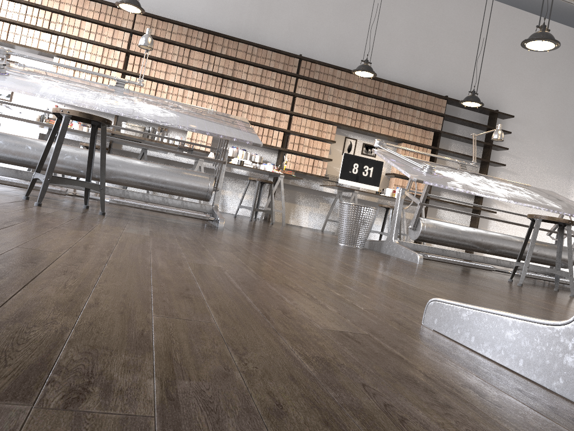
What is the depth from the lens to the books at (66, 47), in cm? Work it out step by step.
Edge pixels: (67, 37), (63, 54)
True span across the view ≈ 22.3 cm
Span in the image = √((67 − 63)² + (54 − 37)²) = 17 px
Focal length ≈ 500 px
Distance = focal length × true span ÷ span in the image = 500 × 22.3 ÷ 17 = 655.9 cm
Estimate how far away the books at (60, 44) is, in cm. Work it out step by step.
Edge pixels: (61, 36), (57, 53)
True span across the view ≈ 22.8 cm
Span in the image = √((61 − 57)² + (53 − 36)²) = 17 px
Distance = focal length × true span ÷ span in the image = 500 × 22.8 ÷ 17 = 670.6 cm
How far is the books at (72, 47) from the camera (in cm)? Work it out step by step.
Edge pixels: (74, 40), (71, 56)
True span across the view ≈ 21.6 cm
Span in the image = √((74 − 71)² + (56 − 40)²) = 16 px
Distance = focal length × true span ÷ span in the image = 500 × 21.6 ÷ 16 = 675.0 cm
